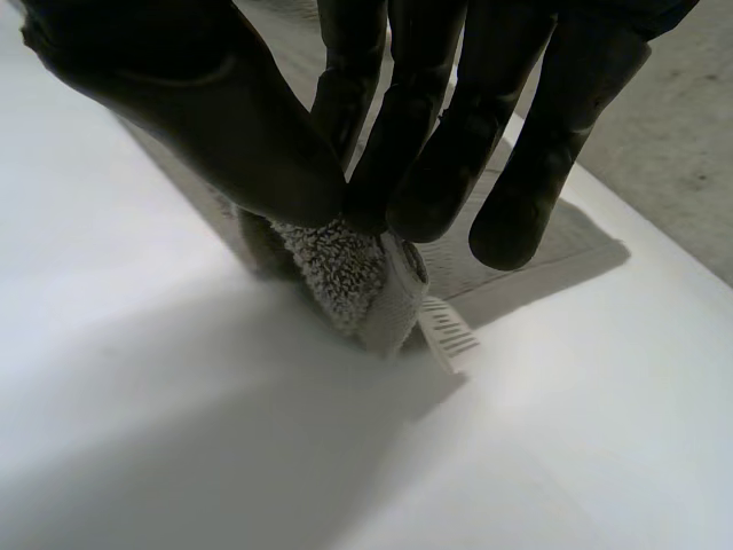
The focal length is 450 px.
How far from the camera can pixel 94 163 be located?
19.8 centimetres

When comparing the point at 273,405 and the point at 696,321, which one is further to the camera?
the point at 696,321

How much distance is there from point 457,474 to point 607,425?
3.85 inches

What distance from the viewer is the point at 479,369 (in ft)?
0.664

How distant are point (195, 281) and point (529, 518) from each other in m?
0.151

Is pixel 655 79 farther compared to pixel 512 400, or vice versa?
pixel 655 79

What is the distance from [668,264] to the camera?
0.489m

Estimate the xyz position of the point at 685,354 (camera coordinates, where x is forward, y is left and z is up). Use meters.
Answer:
(0.313, -0.226, -0.058)

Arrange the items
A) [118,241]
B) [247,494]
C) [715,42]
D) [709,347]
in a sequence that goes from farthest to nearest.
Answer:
[715,42], [709,347], [118,241], [247,494]

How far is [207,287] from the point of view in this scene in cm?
17.4

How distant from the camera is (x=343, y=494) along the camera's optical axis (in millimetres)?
140

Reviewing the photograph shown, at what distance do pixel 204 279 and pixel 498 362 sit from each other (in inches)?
5.38

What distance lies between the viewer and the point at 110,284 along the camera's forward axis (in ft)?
0.520

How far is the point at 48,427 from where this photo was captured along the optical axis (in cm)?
12.2

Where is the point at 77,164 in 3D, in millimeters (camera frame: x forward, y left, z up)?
(193, 123, 46)

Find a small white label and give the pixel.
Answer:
[448, 332]

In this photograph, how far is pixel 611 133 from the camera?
2.040 ft

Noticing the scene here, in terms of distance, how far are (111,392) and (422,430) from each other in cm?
10.5
